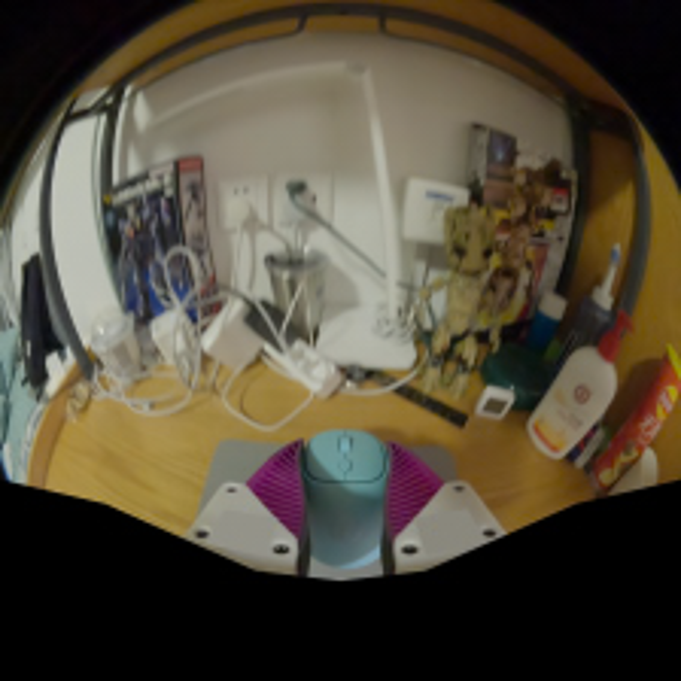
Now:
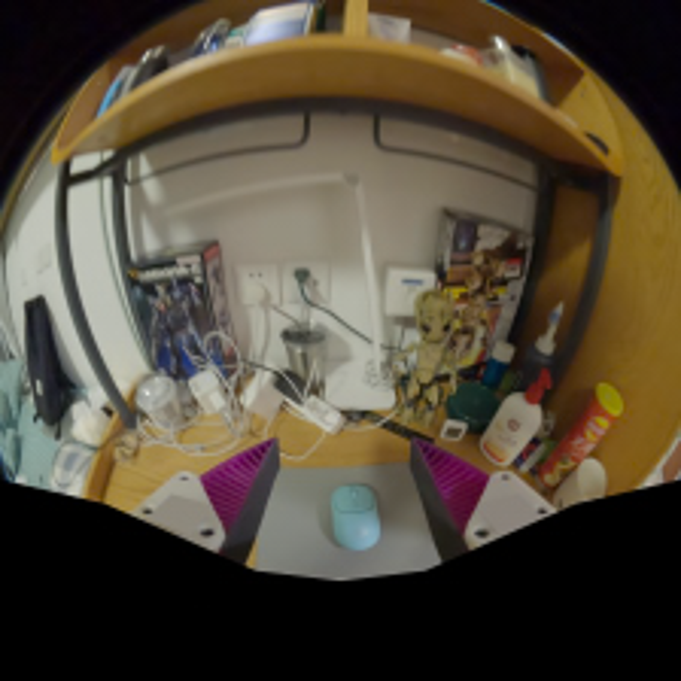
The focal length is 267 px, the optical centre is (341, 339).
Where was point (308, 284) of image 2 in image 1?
[304, 198]
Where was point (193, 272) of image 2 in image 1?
[164, 184]
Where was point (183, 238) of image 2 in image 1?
[165, 156]
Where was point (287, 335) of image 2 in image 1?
[272, 261]
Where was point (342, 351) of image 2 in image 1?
[346, 294]
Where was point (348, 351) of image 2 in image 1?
[354, 294]
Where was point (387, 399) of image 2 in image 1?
[404, 356]
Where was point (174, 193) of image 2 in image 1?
[164, 116]
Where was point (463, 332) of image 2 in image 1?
[505, 274]
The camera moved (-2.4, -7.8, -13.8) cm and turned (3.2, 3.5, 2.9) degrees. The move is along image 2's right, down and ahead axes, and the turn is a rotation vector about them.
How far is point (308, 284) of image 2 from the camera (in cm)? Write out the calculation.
Match in image 1: (304, 198)
Lens distortion: too large to triangulate
Depth ≈ 49.5 cm
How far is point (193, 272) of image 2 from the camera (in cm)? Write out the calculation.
Match in image 1: (164, 184)
Lens distortion: too large to triangulate
Depth ≈ 39.4 cm
